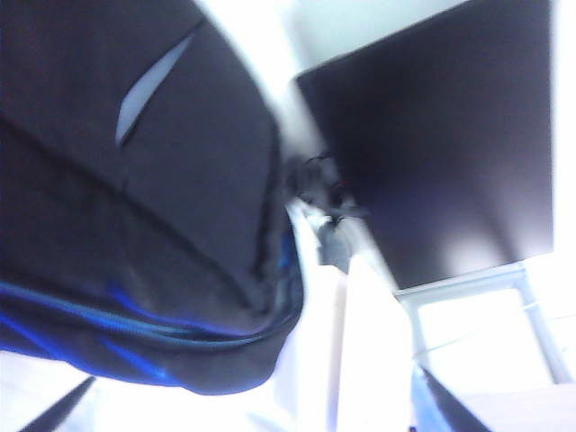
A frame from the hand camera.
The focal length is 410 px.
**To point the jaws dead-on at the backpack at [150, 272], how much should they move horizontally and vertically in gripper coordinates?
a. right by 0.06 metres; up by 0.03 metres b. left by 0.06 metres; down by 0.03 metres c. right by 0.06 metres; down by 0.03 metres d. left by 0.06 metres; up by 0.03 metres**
b

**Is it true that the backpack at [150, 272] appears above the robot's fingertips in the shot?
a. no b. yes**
b

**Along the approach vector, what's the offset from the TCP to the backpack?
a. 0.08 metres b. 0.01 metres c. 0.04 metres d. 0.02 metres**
a

